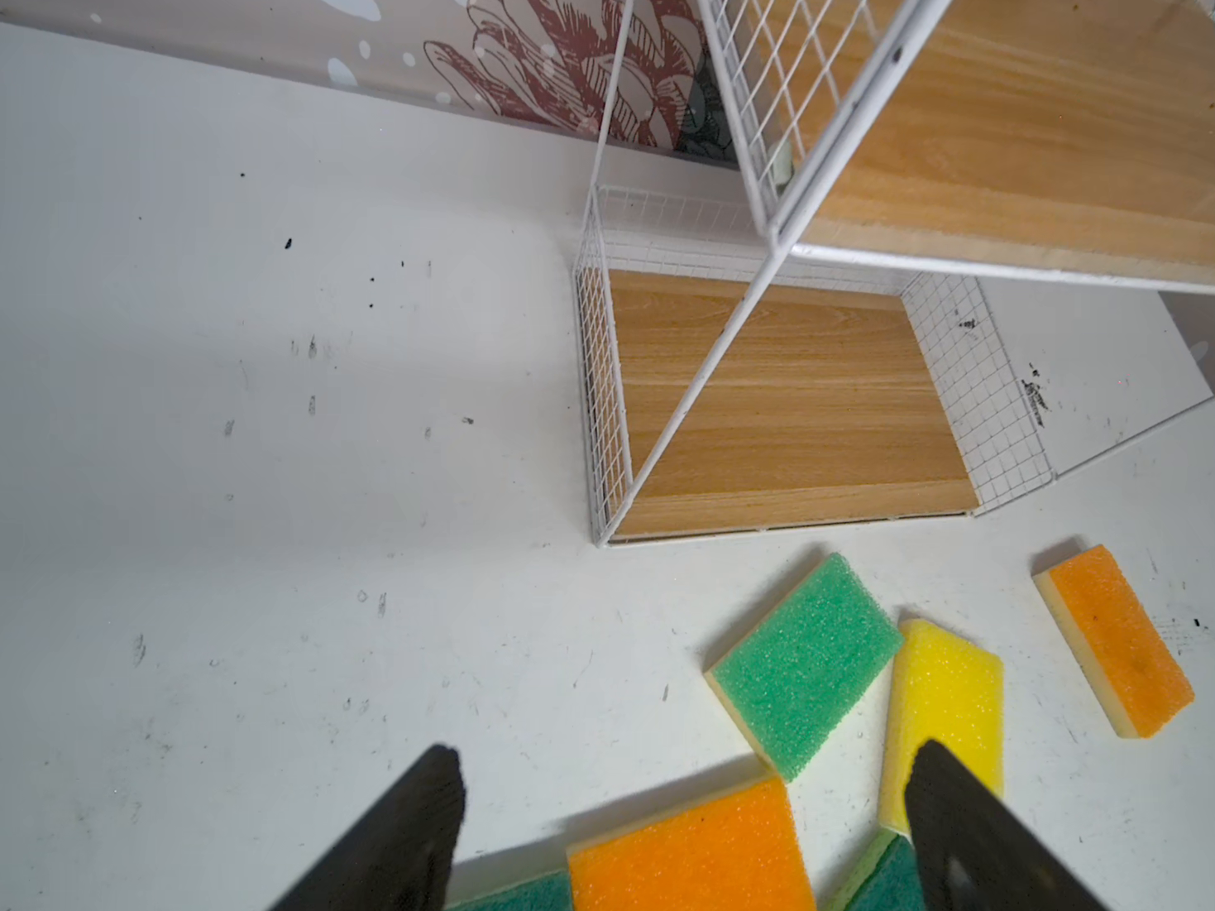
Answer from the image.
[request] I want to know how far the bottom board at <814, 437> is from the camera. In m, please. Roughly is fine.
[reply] 0.41 m.
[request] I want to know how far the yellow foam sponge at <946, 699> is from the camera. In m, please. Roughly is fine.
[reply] 0.35 m.
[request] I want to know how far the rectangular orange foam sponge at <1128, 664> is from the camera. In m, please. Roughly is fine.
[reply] 0.41 m.
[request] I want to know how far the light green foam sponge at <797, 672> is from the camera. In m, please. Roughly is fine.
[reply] 0.33 m.
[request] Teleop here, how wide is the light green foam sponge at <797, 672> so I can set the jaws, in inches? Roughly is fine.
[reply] 3 in.
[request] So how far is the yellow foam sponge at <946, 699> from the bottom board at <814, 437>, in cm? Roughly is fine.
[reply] 18 cm.
